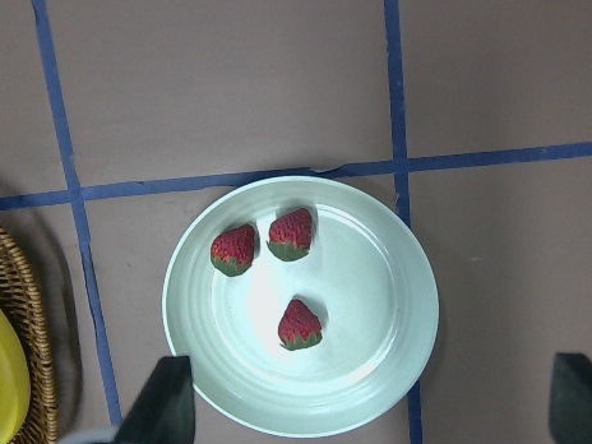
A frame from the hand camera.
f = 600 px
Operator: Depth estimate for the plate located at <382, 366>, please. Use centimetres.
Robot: Around 44.9 cm.
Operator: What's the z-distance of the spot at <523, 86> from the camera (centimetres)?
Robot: Around 40.2 cm.
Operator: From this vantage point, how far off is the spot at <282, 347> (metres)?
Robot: Around 0.437 m.
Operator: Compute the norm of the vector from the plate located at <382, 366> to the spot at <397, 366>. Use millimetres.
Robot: Around 12 mm.
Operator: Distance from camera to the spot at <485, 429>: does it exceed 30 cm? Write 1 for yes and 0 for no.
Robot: 1
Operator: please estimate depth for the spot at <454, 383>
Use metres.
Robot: Around 0.457 m.
